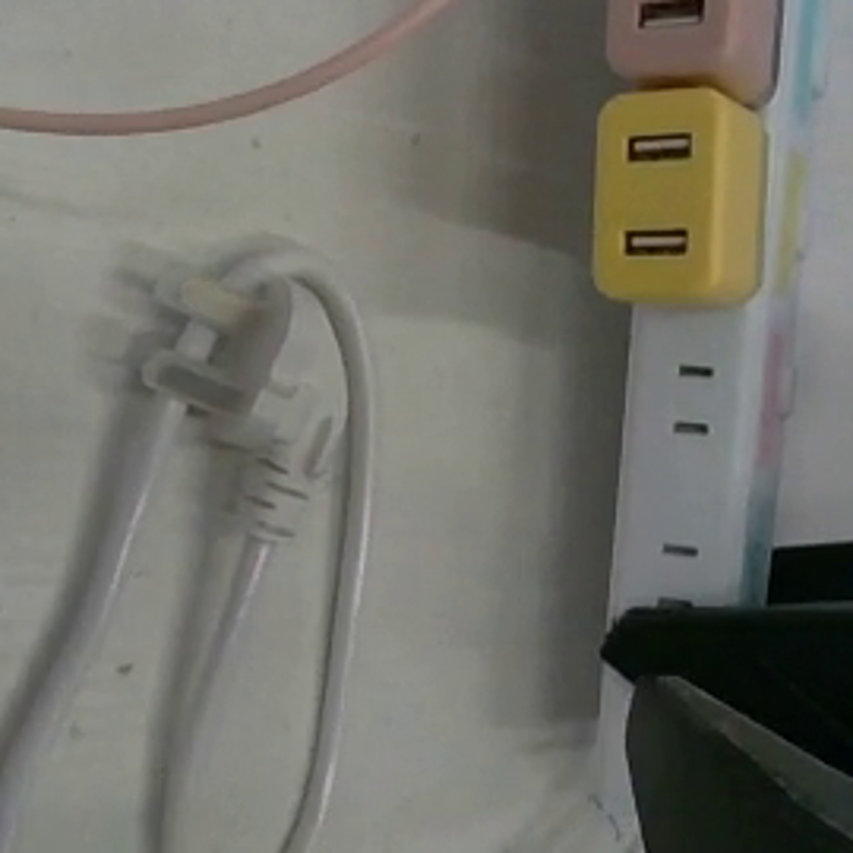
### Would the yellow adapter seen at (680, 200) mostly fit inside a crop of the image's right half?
yes

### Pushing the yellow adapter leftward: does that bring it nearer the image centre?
yes

